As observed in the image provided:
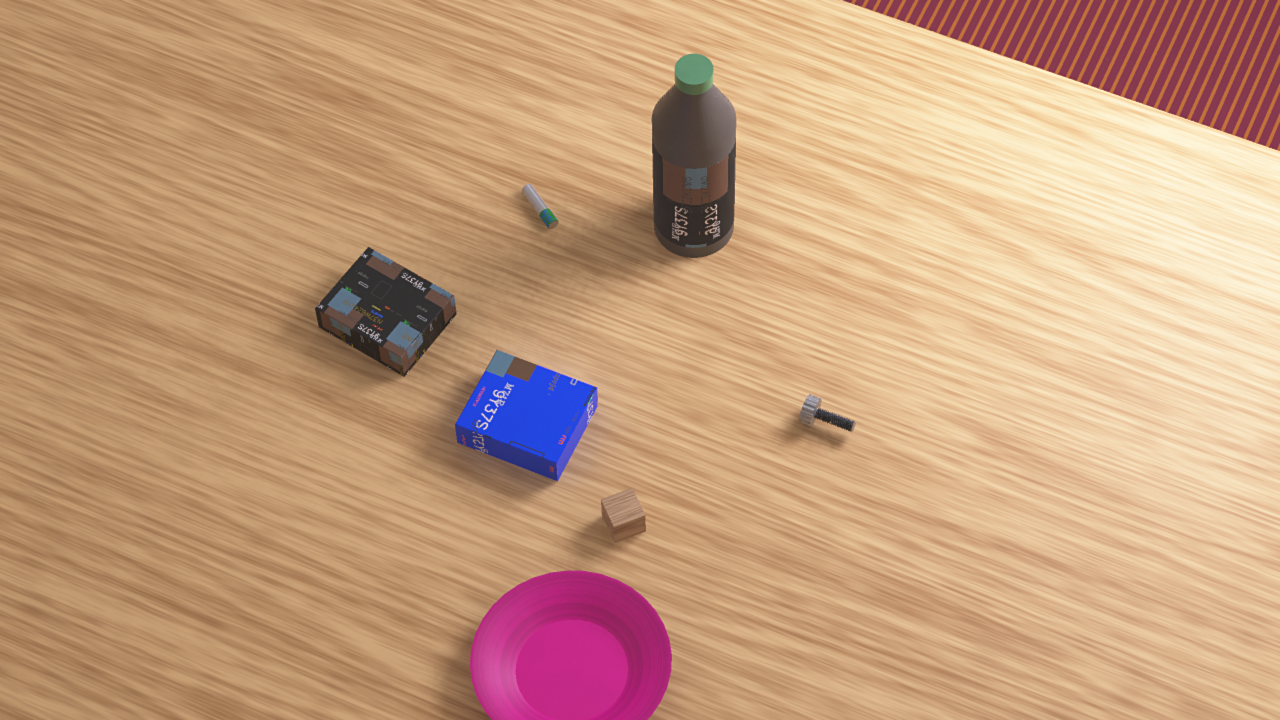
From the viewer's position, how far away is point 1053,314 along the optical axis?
2330 mm

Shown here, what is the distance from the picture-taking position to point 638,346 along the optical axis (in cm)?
232.0

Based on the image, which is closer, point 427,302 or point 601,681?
point 601,681

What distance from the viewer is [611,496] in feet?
7.275

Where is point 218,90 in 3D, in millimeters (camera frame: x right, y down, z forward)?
(-360, -230, 2464)

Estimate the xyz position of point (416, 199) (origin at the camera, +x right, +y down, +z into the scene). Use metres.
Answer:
(-0.186, -0.134, 2.400)

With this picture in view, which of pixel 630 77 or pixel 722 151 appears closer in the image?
pixel 722 151

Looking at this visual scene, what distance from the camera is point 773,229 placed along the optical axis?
7.804 feet

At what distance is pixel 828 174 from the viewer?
2407 millimetres

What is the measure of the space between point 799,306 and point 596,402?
0.190 m

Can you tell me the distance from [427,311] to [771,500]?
0.316m

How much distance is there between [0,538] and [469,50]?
58.9cm

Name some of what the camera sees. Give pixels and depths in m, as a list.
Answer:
- plate (571,651): 2.172 m
- cube (623,515): 2.208 m

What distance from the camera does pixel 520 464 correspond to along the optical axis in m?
2.258

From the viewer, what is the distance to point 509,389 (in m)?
2.266

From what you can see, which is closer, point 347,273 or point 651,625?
point 651,625

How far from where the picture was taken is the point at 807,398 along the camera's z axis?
89.14 inches

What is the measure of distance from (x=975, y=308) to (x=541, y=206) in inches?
14.42
